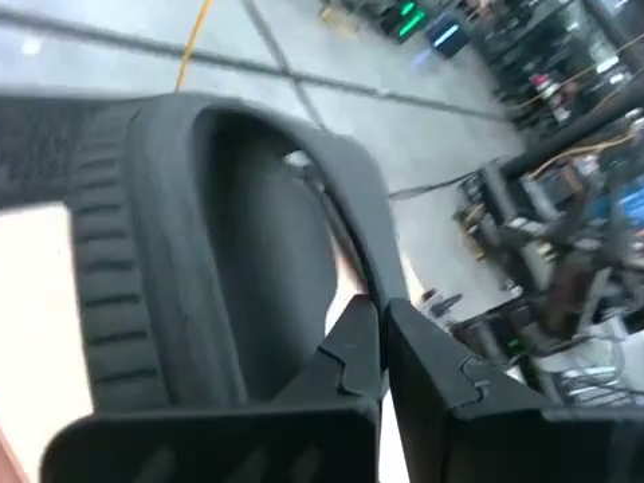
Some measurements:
### Along the viewing direction, how far away is the point at [540, 329] in inches? Number only.
21.4

### The point at [525, 313] is less than 9 inches from camera, true?
no

### Work out how far the point at [180, 57] is from the camera's viewpoint. Measure in inches. Number only.
82.7

